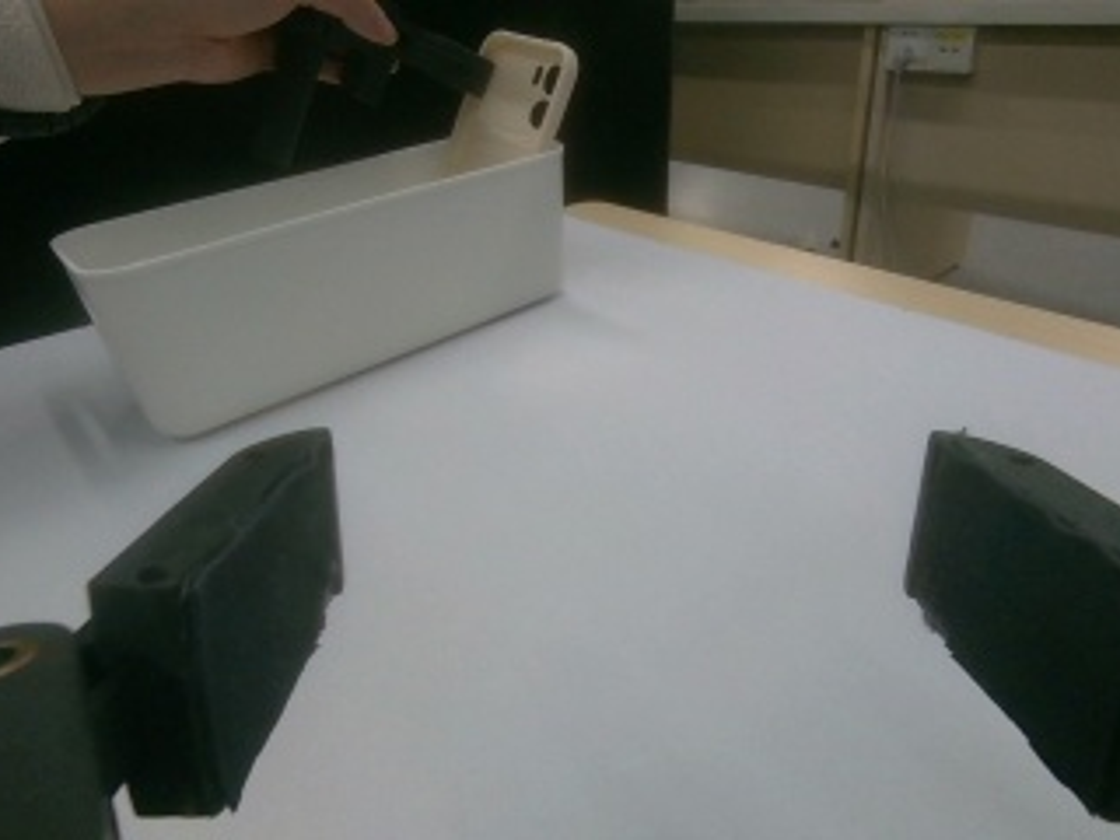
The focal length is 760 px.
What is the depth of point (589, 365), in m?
0.422
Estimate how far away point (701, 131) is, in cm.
194.4
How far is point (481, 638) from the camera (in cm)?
26.0
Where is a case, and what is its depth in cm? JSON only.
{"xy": [523, 82], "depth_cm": 48.2}
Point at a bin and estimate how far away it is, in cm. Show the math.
Position in the image: (341, 299)
Opposite edges: (104, 339), (560, 228)
Size in the image = sqrt((560 - 104)^2 + (339 - 228)^2) = 469 px
True size: about 25.8 cm
Distance from the camera = focal length * true size / size in the image = 760 * 25.8 / 469 = 41.8 cm
